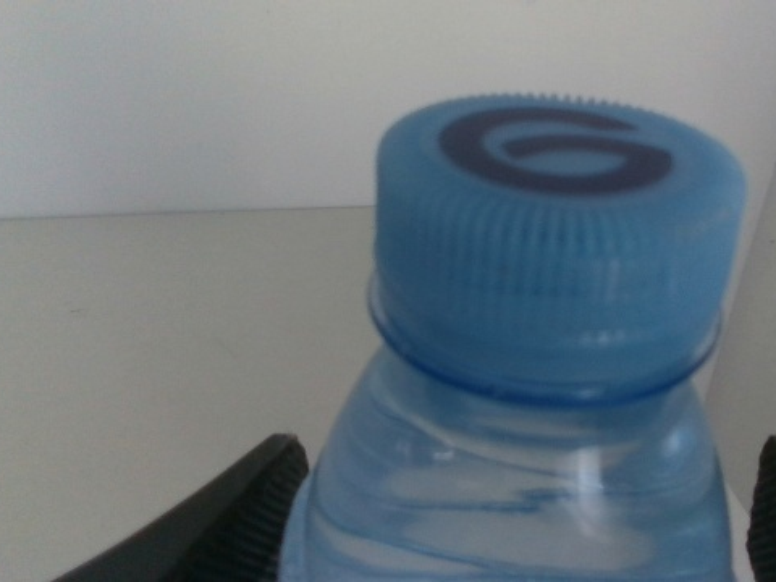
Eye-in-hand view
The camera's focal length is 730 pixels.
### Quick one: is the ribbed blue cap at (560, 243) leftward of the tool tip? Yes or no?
No

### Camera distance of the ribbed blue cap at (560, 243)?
397 mm

